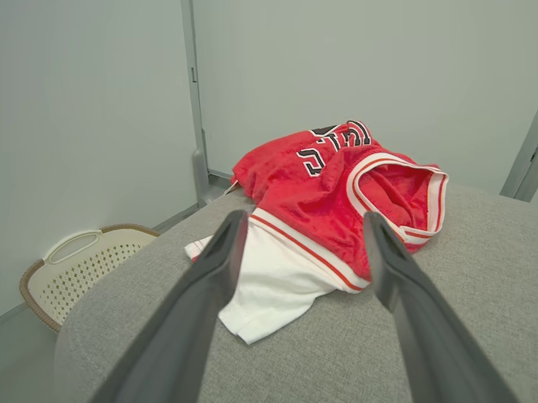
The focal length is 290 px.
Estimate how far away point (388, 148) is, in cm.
80.7
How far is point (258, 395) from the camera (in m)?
0.194
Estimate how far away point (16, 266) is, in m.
0.495
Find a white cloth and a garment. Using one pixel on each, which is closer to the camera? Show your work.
White cloth: at (282, 280), depth ≈ 24.0 cm
Garment: at (321, 176), depth ≈ 29.3 cm
Depths: 24.0 < 29.3
Closer: white cloth
